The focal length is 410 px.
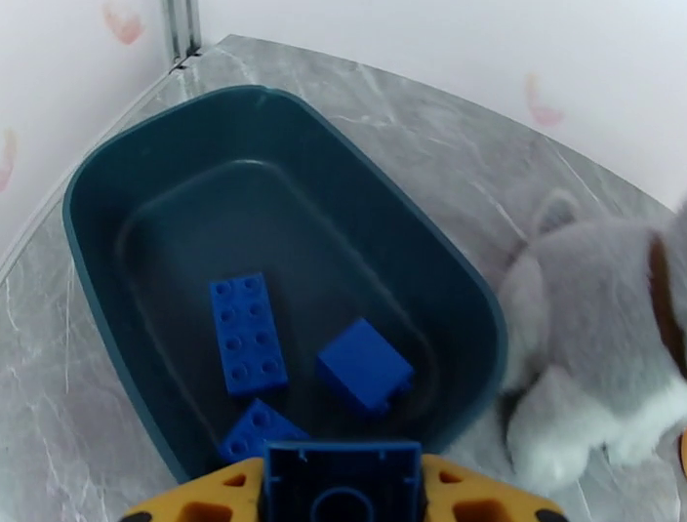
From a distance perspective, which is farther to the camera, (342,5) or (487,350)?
(342,5)

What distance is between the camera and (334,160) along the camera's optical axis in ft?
0.791

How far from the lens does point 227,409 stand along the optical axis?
0.673ft

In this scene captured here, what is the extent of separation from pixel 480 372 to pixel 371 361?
54mm

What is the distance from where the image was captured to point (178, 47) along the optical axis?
1.343 ft

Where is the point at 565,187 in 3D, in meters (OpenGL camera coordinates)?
(0.205, 0.069, -0.334)

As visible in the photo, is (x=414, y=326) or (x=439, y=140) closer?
(x=414, y=326)

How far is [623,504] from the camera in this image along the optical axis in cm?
18.9

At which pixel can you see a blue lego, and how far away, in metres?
[343,504], 0.081 metres

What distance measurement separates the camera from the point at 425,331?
233 millimetres

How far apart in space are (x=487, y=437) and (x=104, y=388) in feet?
0.747

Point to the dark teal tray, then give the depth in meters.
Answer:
[102,178], 0.219 meters

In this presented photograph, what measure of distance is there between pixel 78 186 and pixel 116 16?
24.5 centimetres

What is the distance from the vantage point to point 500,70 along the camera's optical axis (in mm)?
343

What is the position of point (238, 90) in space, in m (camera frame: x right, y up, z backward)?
(-0.069, 0.113, -0.248)

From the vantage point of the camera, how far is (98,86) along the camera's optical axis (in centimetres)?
33.4

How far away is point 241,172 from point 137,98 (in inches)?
9.15

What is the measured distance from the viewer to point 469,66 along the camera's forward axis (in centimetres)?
35.4

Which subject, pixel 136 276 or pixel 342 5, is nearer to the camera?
pixel 136 276
